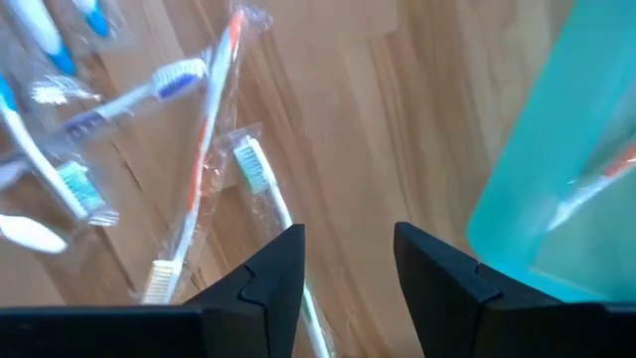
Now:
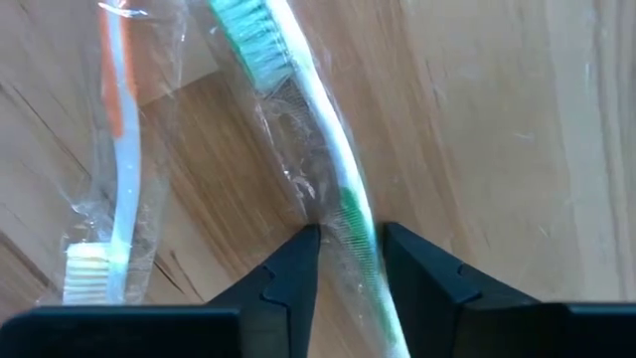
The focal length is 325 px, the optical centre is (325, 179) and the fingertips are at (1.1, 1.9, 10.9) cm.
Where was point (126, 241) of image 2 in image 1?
[181, 260]
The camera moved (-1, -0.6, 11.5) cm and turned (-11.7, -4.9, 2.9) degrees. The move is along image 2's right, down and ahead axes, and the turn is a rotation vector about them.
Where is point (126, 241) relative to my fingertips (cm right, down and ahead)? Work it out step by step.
In image 1: (181, 260)
Lens distortion: small
With the camera's turn undone = (181, 260) rotated by (11.7, 4.9, -2.9) degrees = (219, 197)
Disparity in x = 219 - 126 = 93 px
Pixels from centre = 219 - 325 = -106 px
Depth = (focal length × move right - pixels from centre × move ahead) / disparity = (325 × (-1) - (-106) × 11.5) / 93 = (-325 - (-1219)) / 93 = 894 / 93 = 9.6 cm
Right of the camera = (x - centre x) × depth / focal length = (126 - 325) × 9.6 / 325 = -5.9 cm
Down from the camera = (y - centre y) × depth / focal length = (241 - 179) × 9.6 / 325 = 1.8 cm
From the fingertips = (right, down, depth) - fingertips = (-5.9, 1.8, 9.6) - (1.1, 1.9, 10.9) = (-7.0, -0.1, -1.3) cm
If I closed now, would that point be between the fingertips? no
